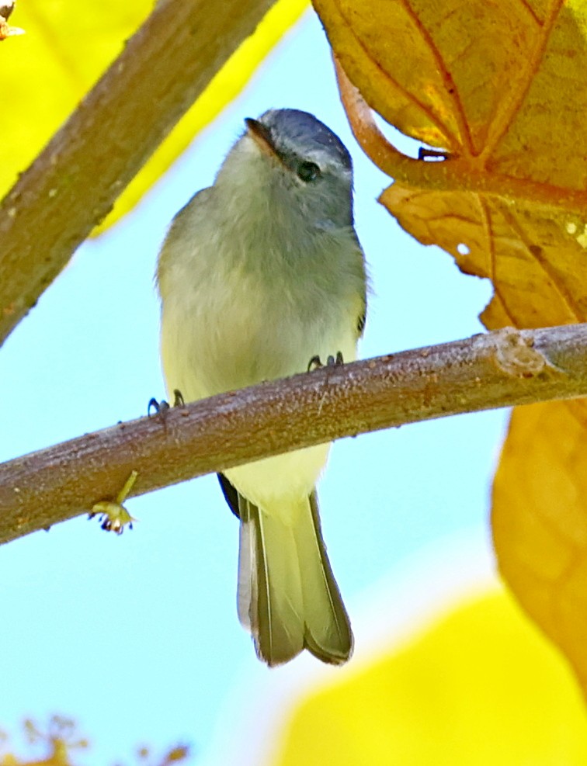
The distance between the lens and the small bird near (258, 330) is 11.7 inches.
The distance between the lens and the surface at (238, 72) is 9.6 inches.
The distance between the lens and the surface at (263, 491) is 13.3 inches.
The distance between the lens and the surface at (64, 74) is 9.7 inches.
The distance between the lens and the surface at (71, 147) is 8.0 inches.
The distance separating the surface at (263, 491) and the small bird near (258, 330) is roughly 2.0 inches.
